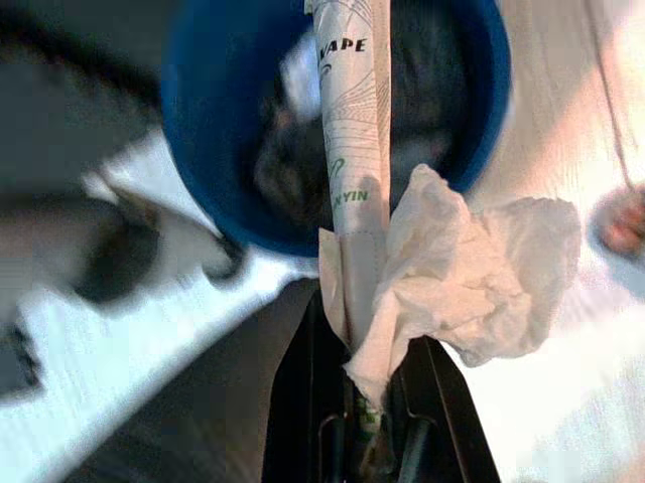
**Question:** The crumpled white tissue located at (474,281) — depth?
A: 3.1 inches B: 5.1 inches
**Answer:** A

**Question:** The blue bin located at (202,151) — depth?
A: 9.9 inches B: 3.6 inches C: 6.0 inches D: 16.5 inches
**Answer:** D

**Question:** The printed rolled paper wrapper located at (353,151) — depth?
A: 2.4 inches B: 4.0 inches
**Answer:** B

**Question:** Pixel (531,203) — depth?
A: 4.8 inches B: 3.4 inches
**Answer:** B

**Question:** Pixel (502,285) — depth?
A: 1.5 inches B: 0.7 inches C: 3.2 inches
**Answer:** C

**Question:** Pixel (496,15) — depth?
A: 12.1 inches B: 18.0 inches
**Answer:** A

